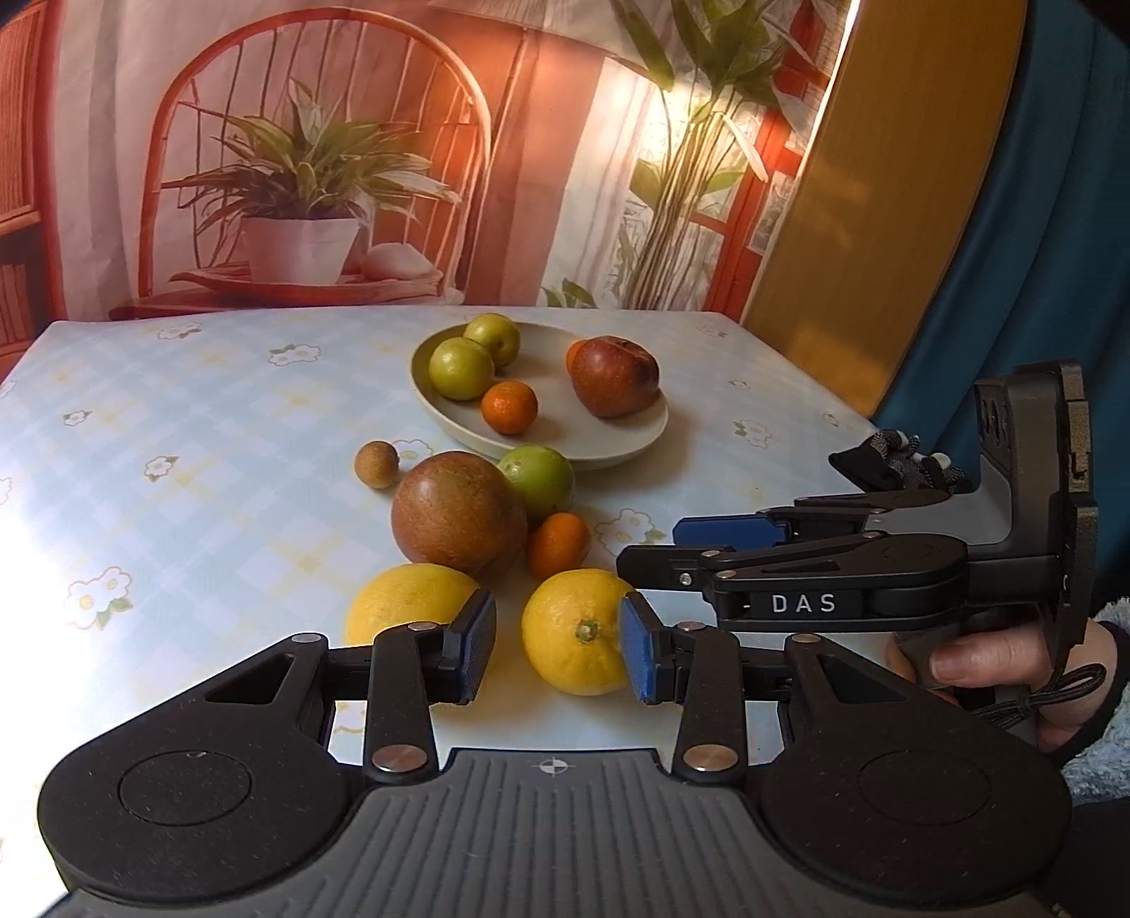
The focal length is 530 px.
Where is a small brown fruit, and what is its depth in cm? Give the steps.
Position in the image: (376, 465)
Endpoints: (362, 482), (395, 449)
Apparent span = √((395 − 362)² + (482 − 449)²) = 47 px
Real span ≈ 2.6 cm
Depth = focal length × real span / apparent span = 530 × 2.6 / 47 = 29.3 cm
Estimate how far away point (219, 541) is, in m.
0.238
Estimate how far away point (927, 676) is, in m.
0.161
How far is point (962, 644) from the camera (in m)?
0.141
